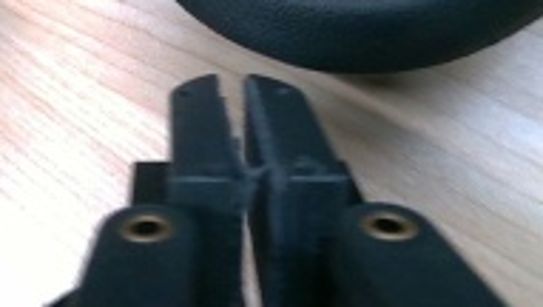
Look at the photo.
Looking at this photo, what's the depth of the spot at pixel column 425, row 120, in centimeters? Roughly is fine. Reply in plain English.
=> The spot at pixel column 425, row 120 appears at a camera distance of 13 cm.
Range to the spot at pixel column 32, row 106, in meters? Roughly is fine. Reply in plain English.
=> The spot at pixel column 32, row 106 sits 0.14 m from the camera.
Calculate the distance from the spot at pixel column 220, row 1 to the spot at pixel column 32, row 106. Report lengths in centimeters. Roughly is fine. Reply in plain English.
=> The real-world distance between the spot at pixel column 220, row 1 and the spot at pixel column 32, row 106 is approximately 6 cm.
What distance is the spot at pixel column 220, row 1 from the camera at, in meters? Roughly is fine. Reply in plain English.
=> The spot at pixel column 220, row 1 is at a depth of 0.10 m.
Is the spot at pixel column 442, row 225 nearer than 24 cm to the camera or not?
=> yes
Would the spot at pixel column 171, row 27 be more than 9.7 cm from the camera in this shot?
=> yes
